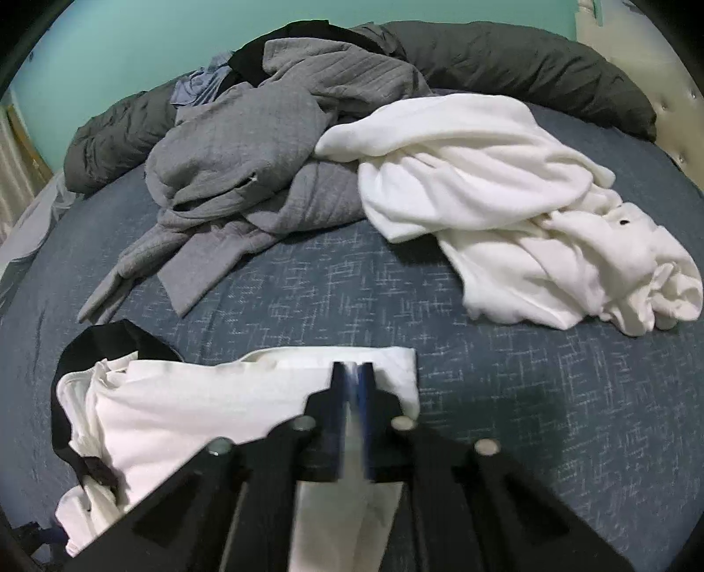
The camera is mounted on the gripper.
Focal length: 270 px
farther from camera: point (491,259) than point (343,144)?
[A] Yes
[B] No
[B] No
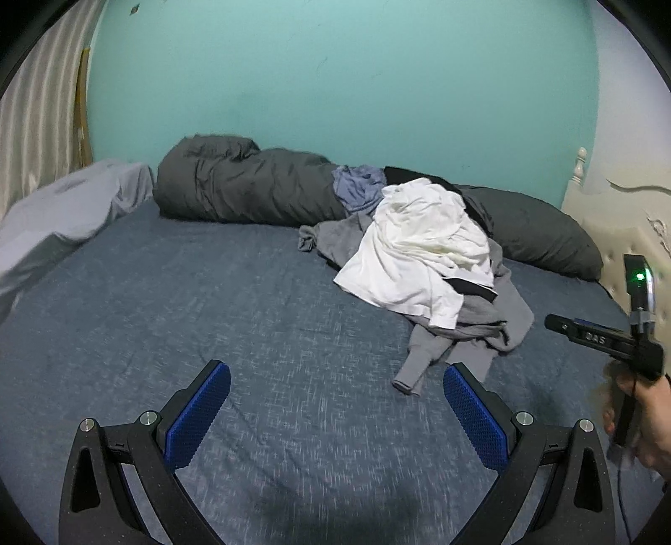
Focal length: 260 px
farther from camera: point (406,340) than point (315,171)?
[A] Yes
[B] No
[B] No
